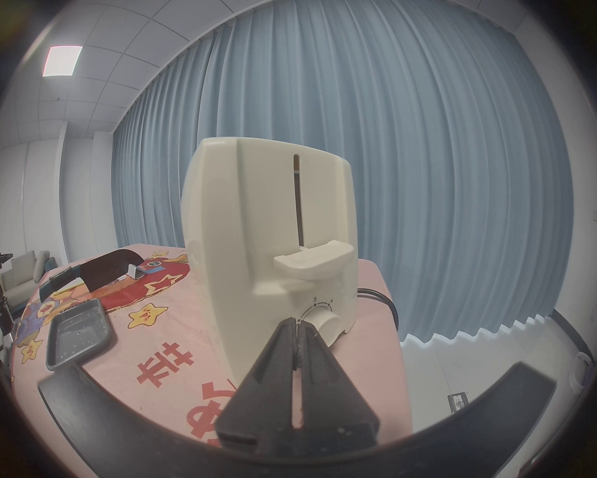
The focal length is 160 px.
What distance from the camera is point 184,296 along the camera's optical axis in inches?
8.25

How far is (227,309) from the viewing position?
0.074 metres

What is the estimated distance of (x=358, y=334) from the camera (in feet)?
0.447

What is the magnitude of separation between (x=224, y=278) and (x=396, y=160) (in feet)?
2.959

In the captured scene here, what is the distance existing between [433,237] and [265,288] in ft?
3.067

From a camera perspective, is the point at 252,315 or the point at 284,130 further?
the point at 284,130

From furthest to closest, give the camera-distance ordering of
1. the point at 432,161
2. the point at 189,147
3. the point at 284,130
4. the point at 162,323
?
the point at 189,147 → the point at 284,130 → the point at 432,161 → the point at 162,323

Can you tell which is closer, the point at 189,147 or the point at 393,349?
the point at 393,349

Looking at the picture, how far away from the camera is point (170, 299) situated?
200 millimetres

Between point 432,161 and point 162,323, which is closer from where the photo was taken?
point 162,323

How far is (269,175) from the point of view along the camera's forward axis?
3.28 inches

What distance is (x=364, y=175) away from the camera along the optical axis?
2.479ft

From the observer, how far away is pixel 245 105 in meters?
0.824

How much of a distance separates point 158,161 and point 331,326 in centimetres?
200.8

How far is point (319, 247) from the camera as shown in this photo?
10.1cm

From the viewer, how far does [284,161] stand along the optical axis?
87 mm

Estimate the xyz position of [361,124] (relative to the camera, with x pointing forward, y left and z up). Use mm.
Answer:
(698, -326, 592)

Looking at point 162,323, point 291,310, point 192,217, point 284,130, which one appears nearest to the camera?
point 192,217

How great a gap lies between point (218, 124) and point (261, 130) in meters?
0.358

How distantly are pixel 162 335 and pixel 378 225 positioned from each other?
86.8cm

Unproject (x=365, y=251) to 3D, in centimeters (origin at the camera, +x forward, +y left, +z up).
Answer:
(85.0, -36.7, -7.4)

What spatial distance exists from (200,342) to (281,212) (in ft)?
0.496

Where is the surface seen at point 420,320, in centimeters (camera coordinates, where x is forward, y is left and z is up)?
(79.8, -76.3, -51.5)
